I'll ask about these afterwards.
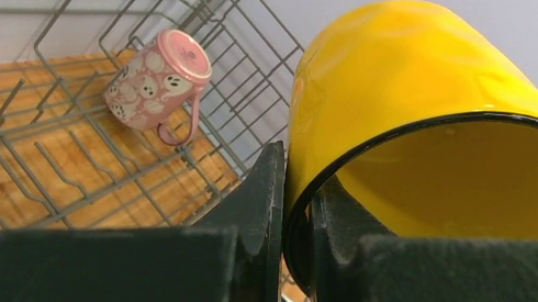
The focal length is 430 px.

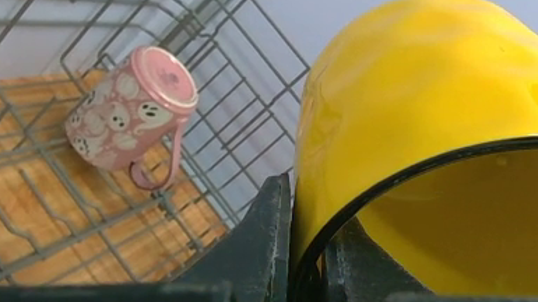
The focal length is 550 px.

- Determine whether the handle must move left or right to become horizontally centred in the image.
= right
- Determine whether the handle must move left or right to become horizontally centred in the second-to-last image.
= right
